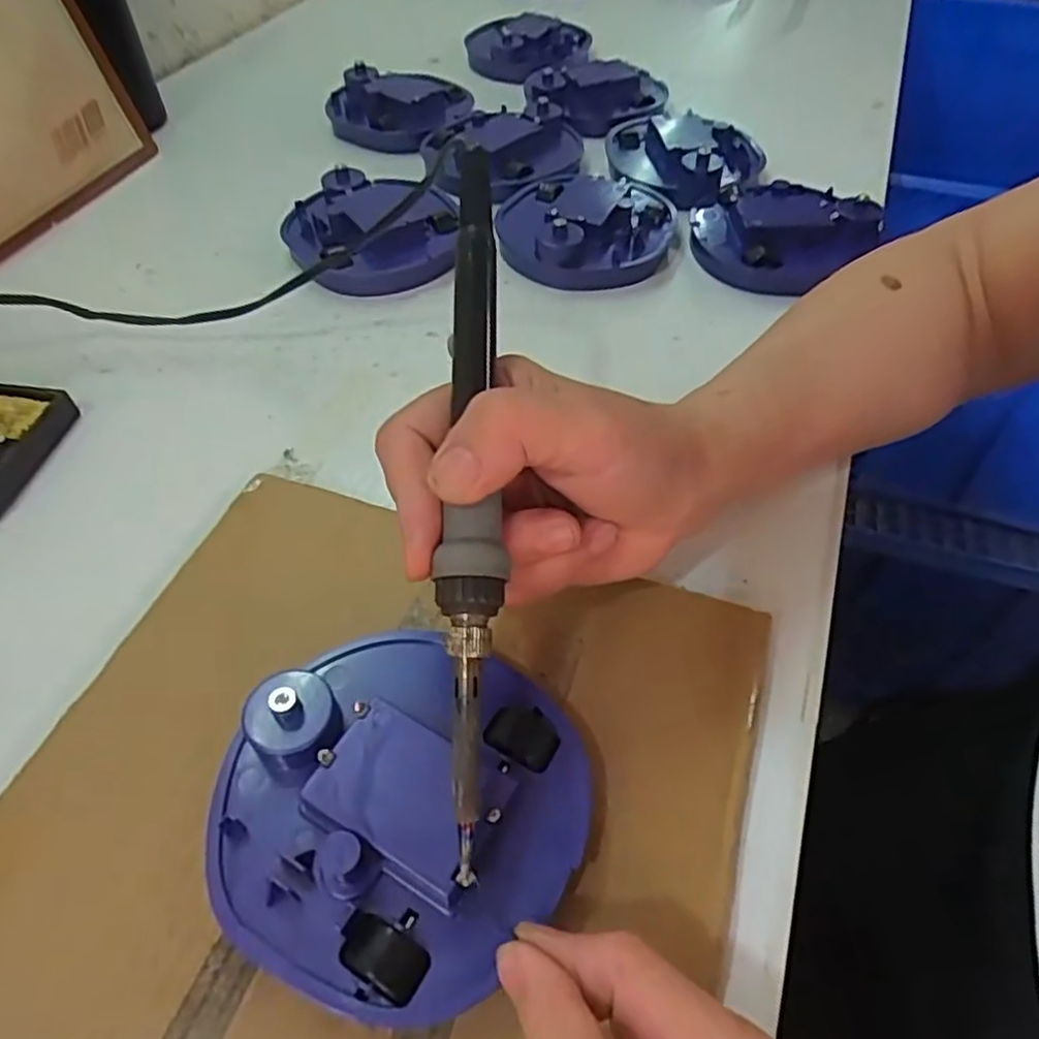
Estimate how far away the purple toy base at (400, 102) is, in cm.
55.3
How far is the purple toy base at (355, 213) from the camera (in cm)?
44.2
